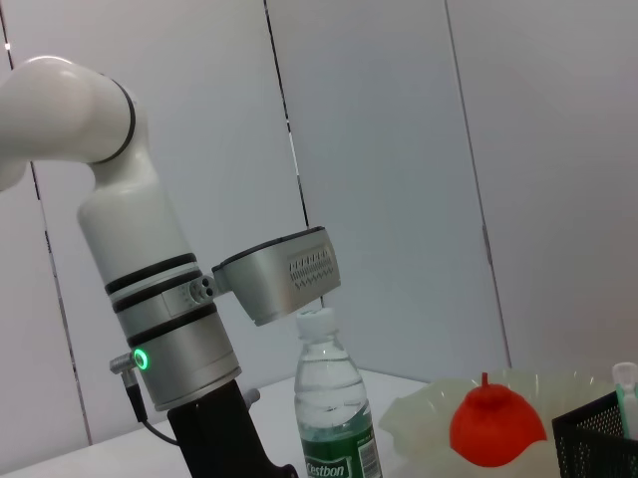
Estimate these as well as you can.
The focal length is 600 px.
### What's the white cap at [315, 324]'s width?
1.2in

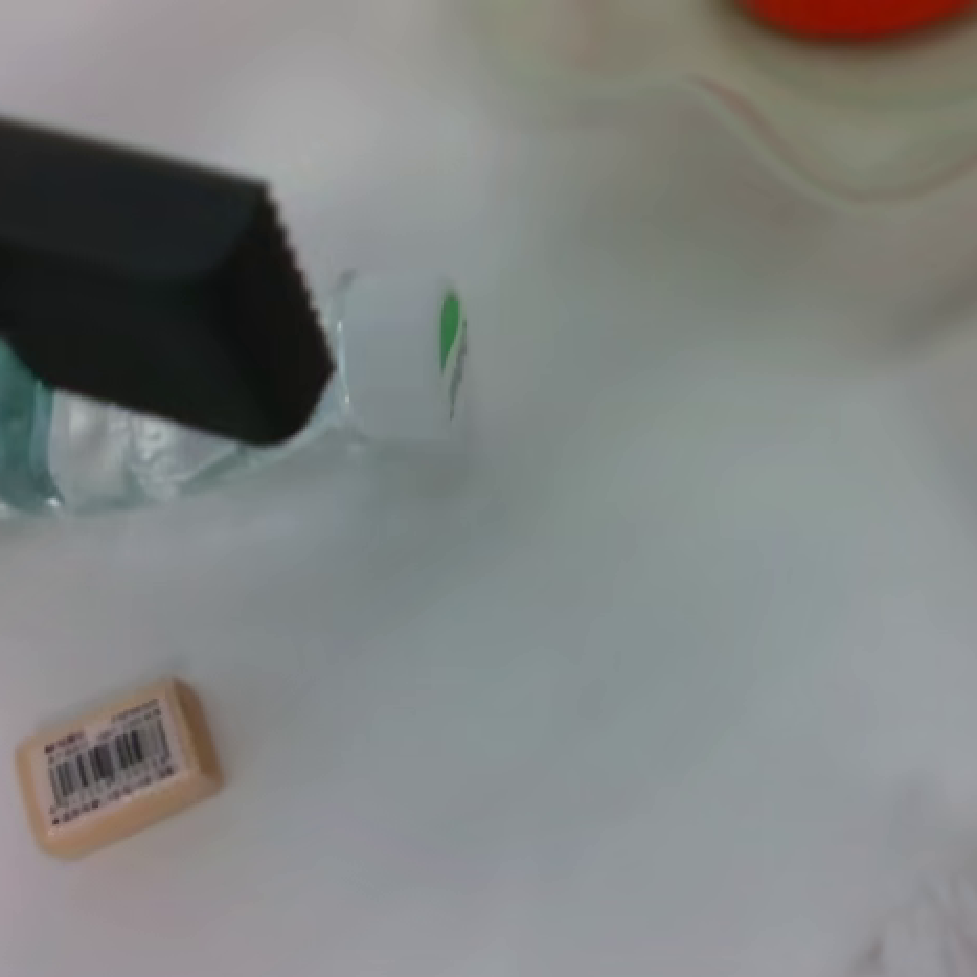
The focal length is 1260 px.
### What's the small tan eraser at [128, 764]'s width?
0.9in

